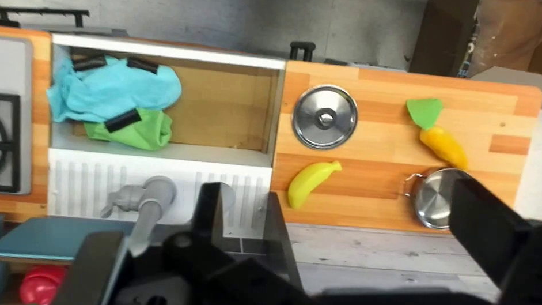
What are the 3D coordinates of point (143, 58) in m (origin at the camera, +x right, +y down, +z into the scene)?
(-0.201, -0.148, 0.661)

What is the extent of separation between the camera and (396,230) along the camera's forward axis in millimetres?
683

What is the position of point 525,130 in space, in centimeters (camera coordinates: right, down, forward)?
(39.3, -3.5, 65.8)

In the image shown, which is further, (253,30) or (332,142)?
(253,30)

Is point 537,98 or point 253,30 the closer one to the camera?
point 537,98

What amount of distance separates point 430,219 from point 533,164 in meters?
0.876

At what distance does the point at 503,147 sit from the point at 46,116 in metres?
0.683

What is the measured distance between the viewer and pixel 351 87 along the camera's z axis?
61.7 cm

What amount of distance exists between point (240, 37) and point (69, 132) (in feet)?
2.224

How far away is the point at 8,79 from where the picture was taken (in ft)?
1.920

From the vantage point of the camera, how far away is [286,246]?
0.523 meters

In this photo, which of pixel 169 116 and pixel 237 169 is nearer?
pixel 237 169

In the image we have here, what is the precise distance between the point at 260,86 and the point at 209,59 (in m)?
0.109

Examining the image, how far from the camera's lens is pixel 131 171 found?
0.617 metres

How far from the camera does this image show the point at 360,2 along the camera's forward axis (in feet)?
3.967

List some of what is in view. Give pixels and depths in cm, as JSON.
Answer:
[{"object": "pot", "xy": [431, 198], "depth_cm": 64.9}]

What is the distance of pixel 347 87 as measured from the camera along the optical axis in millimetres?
617

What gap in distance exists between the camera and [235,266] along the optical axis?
0.095m
